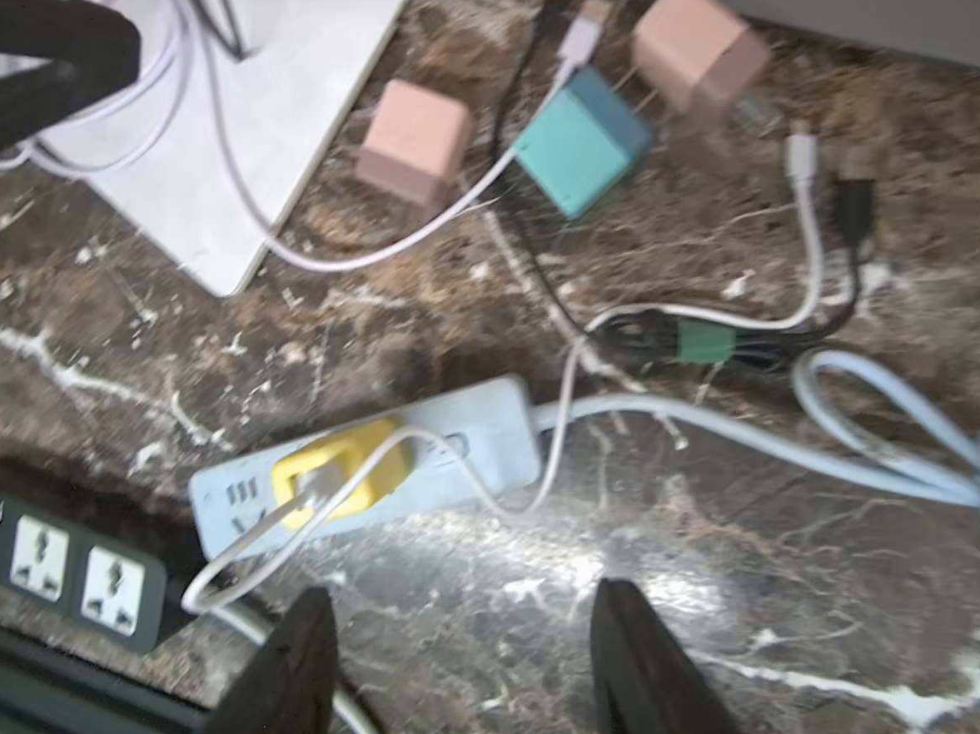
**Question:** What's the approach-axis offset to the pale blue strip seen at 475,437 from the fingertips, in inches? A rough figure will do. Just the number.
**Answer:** 5

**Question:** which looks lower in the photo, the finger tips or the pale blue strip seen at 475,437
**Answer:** The finger tips

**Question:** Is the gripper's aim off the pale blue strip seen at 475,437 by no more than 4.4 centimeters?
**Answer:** No

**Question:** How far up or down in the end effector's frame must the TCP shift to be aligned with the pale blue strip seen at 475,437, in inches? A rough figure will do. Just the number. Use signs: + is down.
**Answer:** 3

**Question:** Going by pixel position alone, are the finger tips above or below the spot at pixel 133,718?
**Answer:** Above

